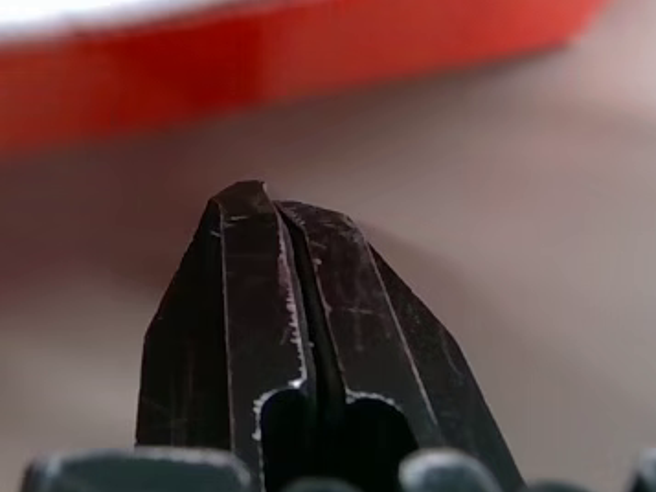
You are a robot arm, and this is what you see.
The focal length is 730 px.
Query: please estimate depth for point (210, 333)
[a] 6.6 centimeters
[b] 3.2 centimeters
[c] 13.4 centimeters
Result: a
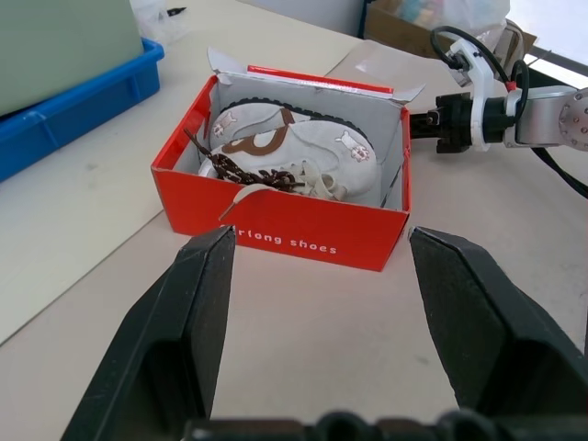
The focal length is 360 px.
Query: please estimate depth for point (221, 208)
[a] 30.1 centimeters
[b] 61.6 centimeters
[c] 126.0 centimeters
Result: a
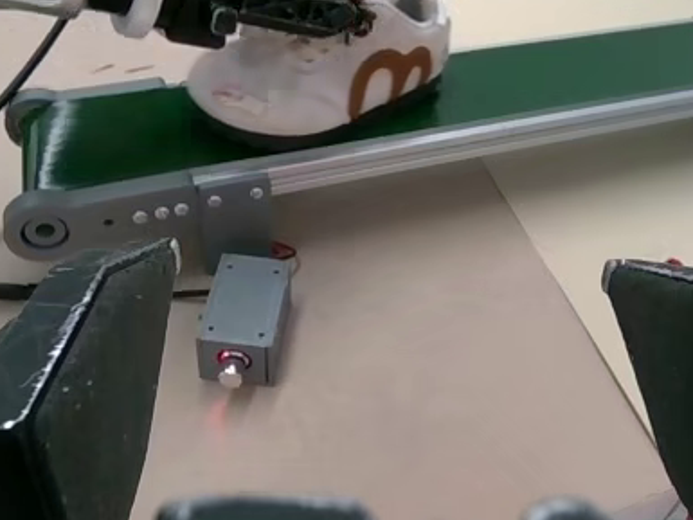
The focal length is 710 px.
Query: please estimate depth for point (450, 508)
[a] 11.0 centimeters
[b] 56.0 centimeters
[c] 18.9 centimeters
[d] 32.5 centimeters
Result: d
